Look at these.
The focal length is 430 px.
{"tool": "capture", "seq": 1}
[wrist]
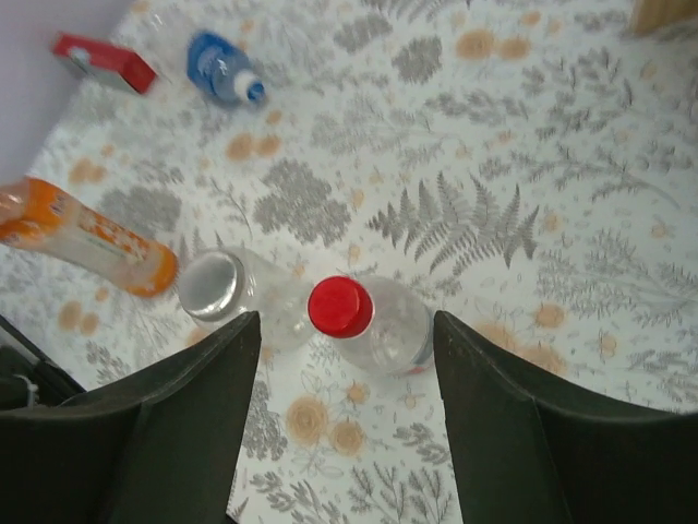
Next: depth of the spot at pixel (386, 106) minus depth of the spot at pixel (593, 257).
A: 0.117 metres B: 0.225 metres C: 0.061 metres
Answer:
A
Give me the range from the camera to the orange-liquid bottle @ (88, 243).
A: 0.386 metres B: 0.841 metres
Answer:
A
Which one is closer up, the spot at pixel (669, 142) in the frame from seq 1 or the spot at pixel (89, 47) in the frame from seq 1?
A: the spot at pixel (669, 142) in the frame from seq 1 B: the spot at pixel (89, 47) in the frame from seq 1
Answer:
A
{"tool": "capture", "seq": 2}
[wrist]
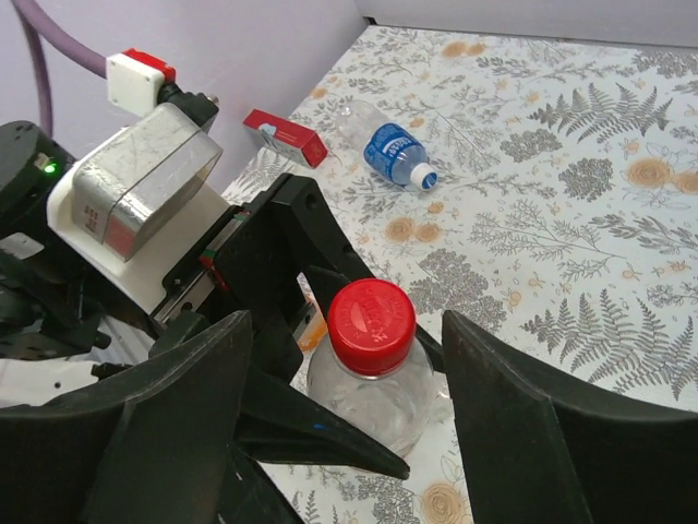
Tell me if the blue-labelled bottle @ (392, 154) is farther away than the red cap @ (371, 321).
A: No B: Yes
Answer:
B
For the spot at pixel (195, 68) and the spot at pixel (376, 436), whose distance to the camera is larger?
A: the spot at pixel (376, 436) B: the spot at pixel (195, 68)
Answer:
B
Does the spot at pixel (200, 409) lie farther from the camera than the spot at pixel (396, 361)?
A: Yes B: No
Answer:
B
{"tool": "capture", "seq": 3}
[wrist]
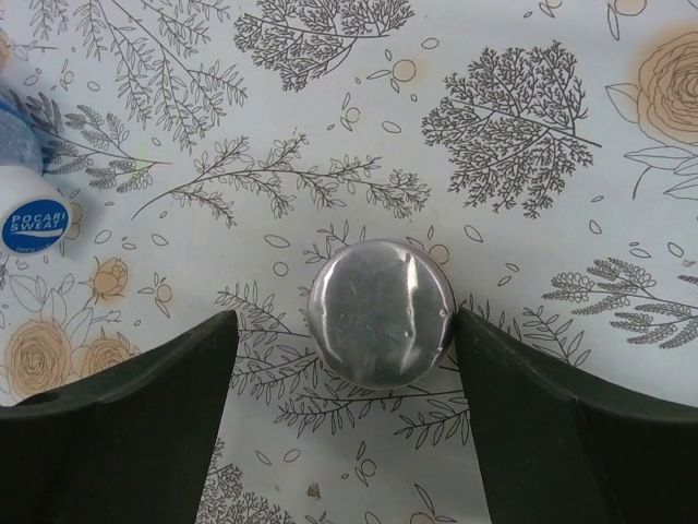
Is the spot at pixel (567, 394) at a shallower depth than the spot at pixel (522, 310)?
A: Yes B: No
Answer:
A
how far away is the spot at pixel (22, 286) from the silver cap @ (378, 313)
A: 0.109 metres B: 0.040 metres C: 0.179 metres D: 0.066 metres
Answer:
C
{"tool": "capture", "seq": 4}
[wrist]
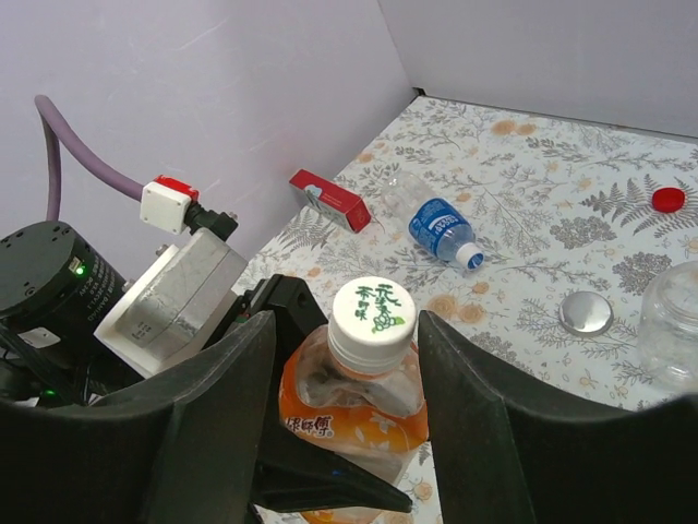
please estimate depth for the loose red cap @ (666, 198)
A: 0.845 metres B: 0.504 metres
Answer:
B
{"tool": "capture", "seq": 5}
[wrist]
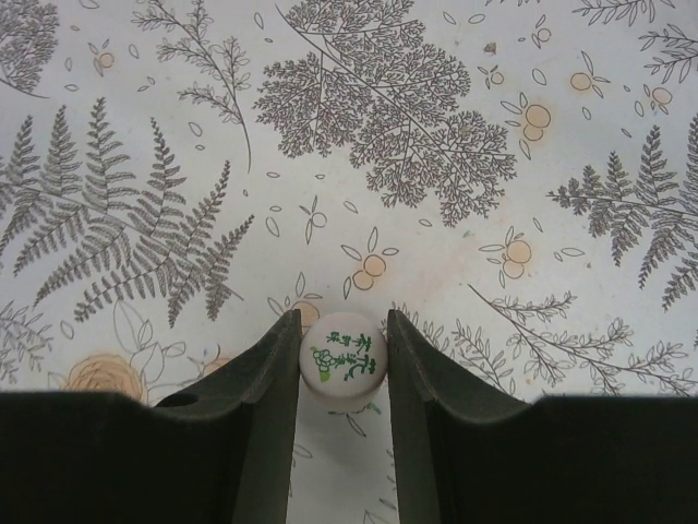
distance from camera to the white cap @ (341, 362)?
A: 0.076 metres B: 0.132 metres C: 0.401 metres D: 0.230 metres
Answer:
B
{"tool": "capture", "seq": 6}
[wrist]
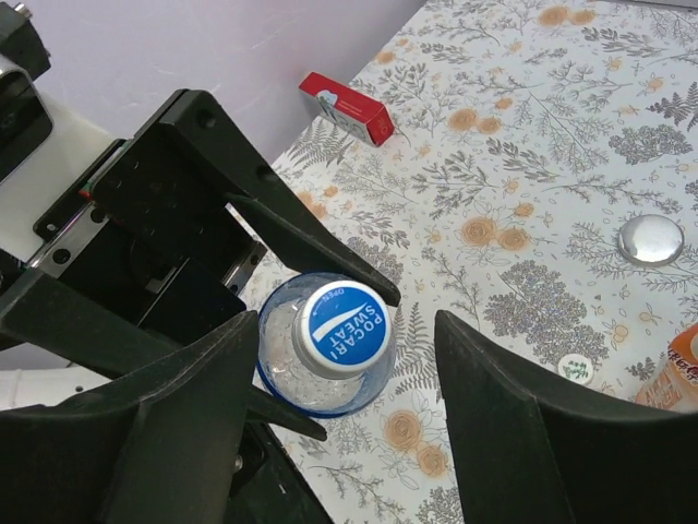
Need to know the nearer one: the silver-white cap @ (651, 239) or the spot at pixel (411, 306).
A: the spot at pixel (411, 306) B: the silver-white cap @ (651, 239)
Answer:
B
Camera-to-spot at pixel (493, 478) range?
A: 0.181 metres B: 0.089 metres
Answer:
B
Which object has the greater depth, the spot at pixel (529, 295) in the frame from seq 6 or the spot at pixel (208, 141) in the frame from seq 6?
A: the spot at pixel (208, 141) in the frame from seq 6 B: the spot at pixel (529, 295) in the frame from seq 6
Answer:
B
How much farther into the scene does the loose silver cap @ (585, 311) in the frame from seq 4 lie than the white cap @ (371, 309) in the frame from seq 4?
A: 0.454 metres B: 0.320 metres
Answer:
B
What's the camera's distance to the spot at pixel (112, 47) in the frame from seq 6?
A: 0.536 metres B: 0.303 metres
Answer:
A
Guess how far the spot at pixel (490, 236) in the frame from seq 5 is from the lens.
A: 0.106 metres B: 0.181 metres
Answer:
B
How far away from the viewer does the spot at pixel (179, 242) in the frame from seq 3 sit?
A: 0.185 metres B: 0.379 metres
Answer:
A
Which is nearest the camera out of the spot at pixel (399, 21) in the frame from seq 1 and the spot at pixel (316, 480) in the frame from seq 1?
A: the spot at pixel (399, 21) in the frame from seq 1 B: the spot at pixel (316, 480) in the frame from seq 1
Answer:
B
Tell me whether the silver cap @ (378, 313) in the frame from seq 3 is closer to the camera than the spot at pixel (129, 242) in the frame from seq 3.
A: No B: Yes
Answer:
B
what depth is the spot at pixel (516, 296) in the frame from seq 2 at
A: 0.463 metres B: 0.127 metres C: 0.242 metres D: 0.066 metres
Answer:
A
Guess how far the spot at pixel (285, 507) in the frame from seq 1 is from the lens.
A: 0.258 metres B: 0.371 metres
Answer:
B
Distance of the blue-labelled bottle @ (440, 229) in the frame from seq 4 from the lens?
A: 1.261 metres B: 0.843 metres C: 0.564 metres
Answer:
C
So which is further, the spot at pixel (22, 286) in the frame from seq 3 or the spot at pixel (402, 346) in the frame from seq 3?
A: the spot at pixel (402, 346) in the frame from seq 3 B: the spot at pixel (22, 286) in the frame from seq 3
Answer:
B
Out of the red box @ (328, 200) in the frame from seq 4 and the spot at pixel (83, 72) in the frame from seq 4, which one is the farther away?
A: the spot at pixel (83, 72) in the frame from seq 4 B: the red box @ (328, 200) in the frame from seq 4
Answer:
B
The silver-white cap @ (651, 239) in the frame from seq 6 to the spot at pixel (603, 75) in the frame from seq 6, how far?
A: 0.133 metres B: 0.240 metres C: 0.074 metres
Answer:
B
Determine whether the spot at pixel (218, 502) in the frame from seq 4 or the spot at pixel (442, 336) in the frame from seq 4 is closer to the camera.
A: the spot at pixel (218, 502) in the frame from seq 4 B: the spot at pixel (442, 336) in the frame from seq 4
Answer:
A
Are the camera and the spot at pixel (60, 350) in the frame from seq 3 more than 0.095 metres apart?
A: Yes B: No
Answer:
A
